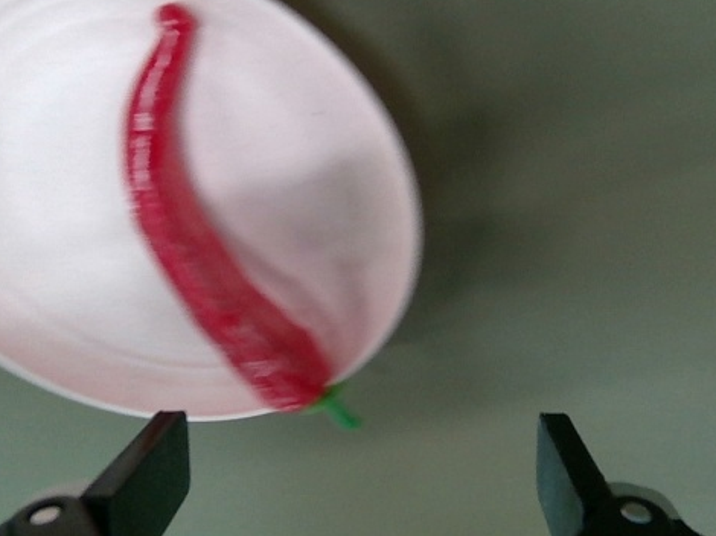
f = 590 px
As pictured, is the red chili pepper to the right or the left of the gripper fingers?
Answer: left
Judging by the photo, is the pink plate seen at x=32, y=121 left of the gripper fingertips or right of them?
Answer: left
